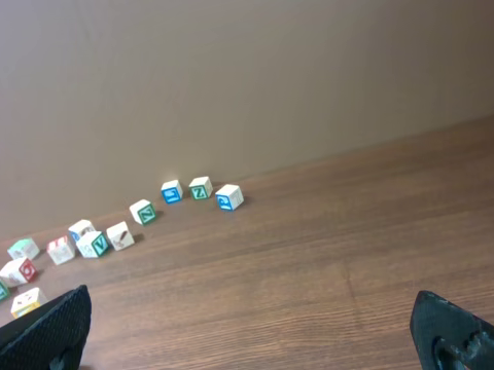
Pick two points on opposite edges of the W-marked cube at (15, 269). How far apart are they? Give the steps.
Actual size ≈ 4.0 cm
Opposite edges: (11, 261), (23, 284)
Size in pixels = sqrt((23 - 11)^2 + (284 - 261)^2) = 26 px
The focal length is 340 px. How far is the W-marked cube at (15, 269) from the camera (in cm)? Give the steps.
Distance = focal length * actual size / size in pixels = 340 * 4.0 / 26 = 52.3 cm
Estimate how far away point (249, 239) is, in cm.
45.0
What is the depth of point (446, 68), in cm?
56.0
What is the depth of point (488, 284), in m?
0.292
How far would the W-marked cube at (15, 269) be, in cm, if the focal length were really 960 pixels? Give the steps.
Distance = focal length * actual size / size in pixels = 960 * 4.0 / 26 = 147.7 cm
